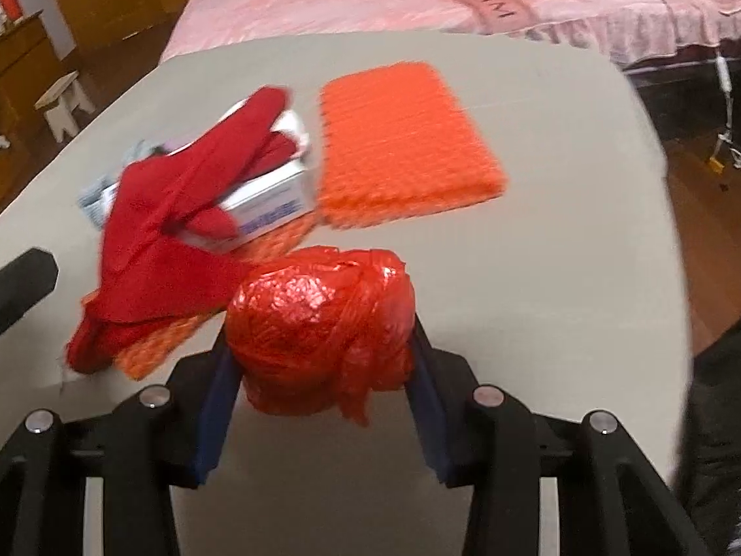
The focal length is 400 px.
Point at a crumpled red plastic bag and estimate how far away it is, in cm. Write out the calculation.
Pixel: (321, 334)
Edge pixels: (224, 325), (410, 340)
Apparent span = √((410 − 224)² + (340 − 325)²) = 187 px
Real span ≈ 4.9 cm
Depth = focal length × real span / apparent span = 400 × 4.9 / 187 = 10.5 cm
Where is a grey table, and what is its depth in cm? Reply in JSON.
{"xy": [549, 201], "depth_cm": 19.6}
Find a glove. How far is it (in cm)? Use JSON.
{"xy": [184, 213], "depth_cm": 16.4}
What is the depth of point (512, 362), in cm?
14.2
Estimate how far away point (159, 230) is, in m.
0.160
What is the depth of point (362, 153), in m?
0.229
